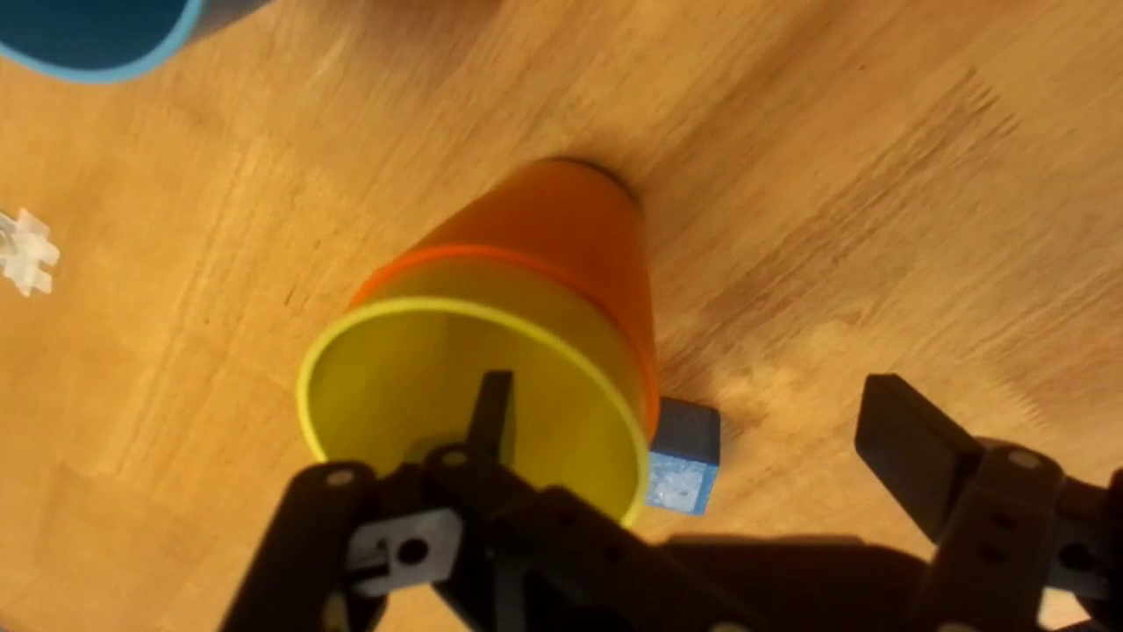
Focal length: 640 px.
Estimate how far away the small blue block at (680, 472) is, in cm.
23.5
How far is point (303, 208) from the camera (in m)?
0.237
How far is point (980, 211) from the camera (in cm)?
18.9
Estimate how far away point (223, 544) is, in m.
0.379
